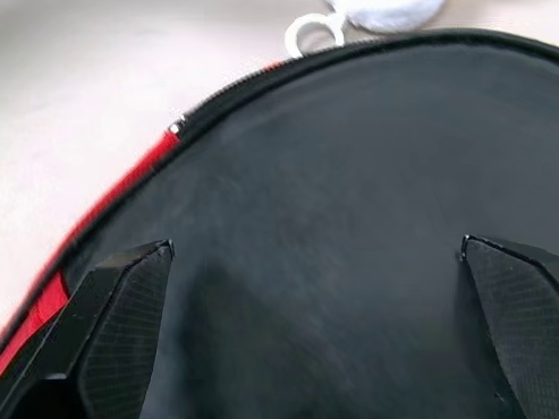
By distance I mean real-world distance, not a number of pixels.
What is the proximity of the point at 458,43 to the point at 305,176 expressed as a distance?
0.210 ft

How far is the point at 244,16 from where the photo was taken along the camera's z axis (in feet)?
0.574

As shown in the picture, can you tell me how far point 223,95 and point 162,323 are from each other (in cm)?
6.6

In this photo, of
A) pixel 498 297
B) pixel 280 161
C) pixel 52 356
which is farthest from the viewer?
pixel 280 161

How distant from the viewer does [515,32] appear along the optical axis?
0.160 metres

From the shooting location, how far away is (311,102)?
0.129m

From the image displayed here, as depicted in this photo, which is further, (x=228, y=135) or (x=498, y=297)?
(x=228, y=135)

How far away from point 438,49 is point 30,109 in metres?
0.142

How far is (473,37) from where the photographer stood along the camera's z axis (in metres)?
0.135

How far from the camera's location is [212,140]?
0.409 feet

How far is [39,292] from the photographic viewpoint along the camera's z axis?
114mm

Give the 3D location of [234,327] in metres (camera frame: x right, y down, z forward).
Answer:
(-0.010, 0.027, 0.102)

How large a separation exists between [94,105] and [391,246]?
0.381 feet

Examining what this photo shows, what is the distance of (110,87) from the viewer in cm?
16.3

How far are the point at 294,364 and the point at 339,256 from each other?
0.027m

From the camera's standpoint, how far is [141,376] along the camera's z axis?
0.262 ft

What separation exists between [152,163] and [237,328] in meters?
0.051

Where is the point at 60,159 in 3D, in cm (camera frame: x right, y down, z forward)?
(-7.4, -1.7, 14.9)

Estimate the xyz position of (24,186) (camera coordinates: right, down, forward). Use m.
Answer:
(-0.084, -0.008, 0.145)

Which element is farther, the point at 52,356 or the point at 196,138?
the point at 196,138

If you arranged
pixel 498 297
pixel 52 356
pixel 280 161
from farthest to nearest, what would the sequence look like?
pixel 280 161 > pixel 498 297 > pixel 52 356

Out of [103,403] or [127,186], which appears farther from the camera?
[127,186]

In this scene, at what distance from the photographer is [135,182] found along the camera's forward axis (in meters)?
0.119
